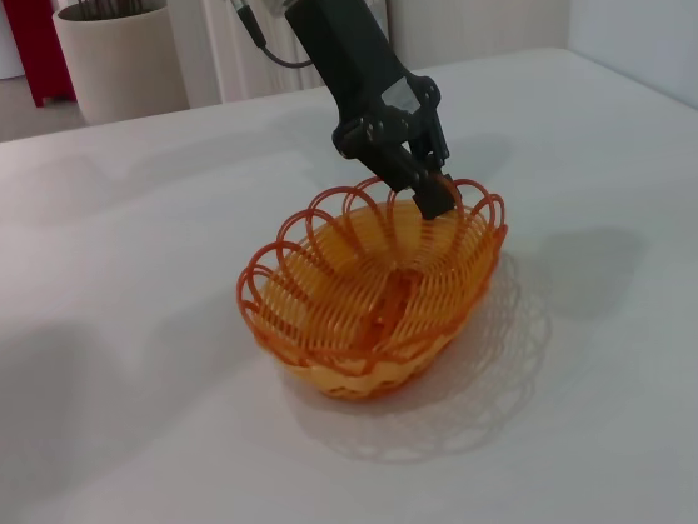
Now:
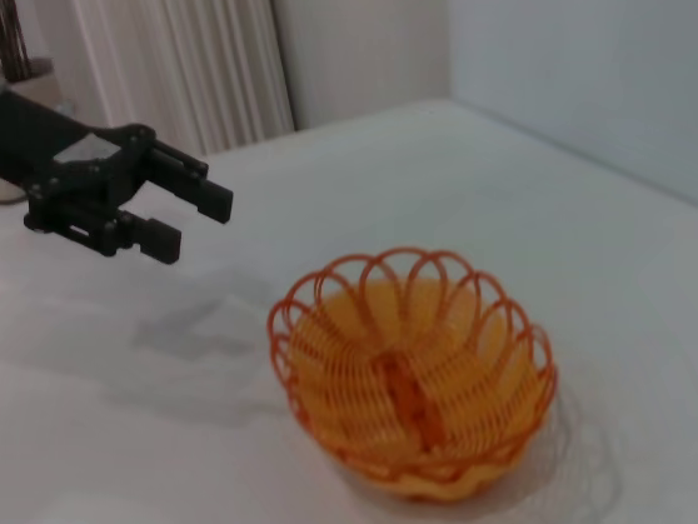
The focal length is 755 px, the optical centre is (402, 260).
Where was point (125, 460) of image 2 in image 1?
[245, 347]
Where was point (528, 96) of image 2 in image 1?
[649, 48]
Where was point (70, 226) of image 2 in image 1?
moved
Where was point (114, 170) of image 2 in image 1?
moved
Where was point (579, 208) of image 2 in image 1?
[697, 160]
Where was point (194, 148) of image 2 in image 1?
[292, 92]
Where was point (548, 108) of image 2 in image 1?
[670, 60]
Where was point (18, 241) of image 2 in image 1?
[142, 151]
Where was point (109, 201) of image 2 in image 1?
moved
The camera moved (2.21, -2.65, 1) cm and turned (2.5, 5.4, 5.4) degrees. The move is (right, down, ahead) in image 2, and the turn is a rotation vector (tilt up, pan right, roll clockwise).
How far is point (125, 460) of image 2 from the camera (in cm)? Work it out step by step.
In image 1: (245, 347)
Lens distortion: small
With the camera's turn undone = (245, 347) rotated by (-2.5, -5.4, -5.4) degrees = (179, 401)
Disparity in y = 401 - 460 = -59 px
Pixels from centre = 401 - 260 = 141 px
Depth = (focal length * move down - pixels from centre * move ahead) / disparity = (755 * (-2.65) - 141 * 1) / (-59) = (-2000.75 - 141) / (-59) = -2141.75 / (-59) = 36.3 cm
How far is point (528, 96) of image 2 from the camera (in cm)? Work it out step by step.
In image 1: (649, 48)
Lens distortion: small
With the camera's turn undone = (649, 48) rotated by (-2.5, -5.4, -5.4) degrees = (552, 70)
Disparity in y = 70 - 96 = -26 px
Pixels from centre = 70 - 260 = -190 px
Depth = (focal length * move down - pixels from centre * move ahead) / disparity = (755 * (-2.65) - (-190) * 1) / (-26) = (-2000.75 - (-190)) / (-26) = -1810.75 / (-26) = 69.6 cm
